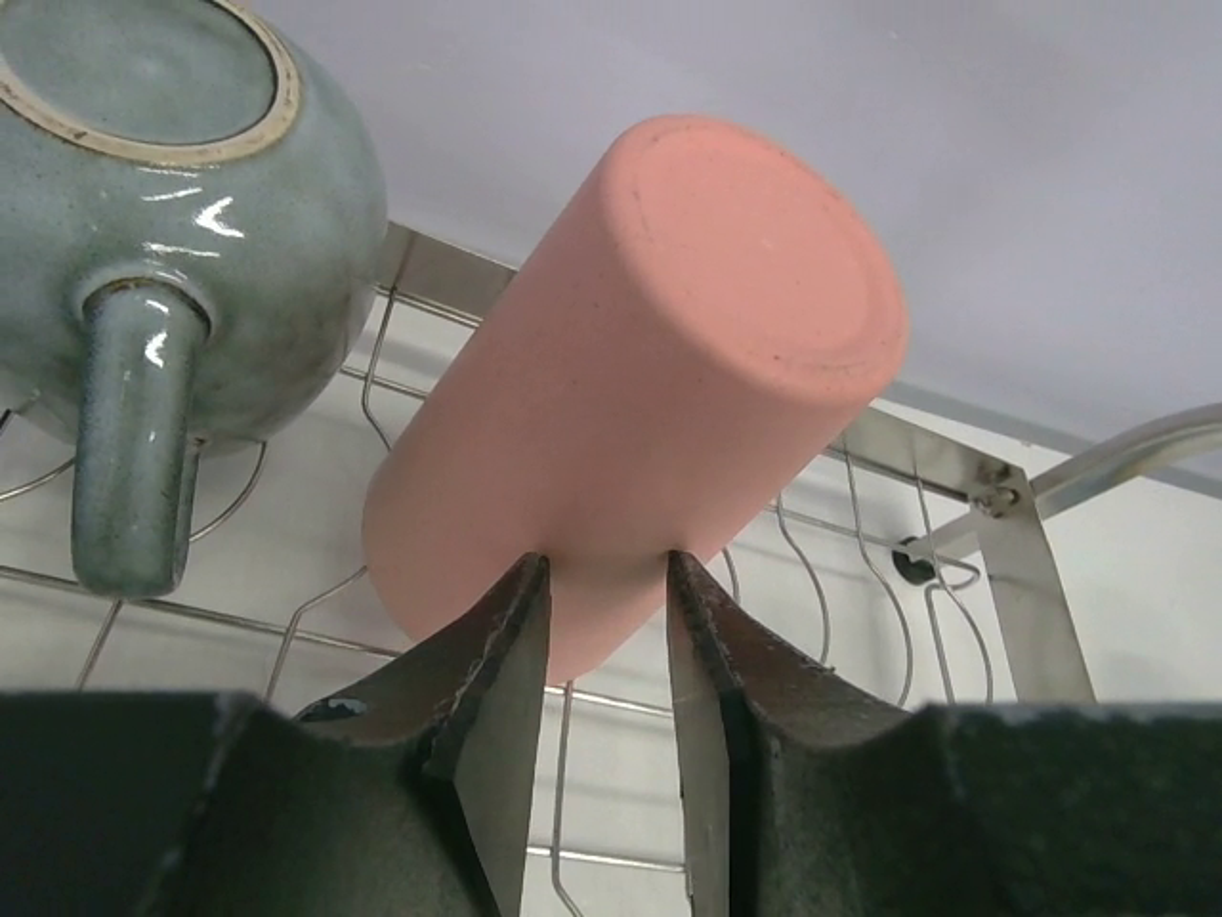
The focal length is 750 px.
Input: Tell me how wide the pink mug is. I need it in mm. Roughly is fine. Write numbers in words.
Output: sixty millimetres
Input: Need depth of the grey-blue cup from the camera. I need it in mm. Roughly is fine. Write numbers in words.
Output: one hundred twenty-six millimetres
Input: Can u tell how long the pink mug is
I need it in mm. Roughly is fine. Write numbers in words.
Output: one hundred twenty-eight millimetres
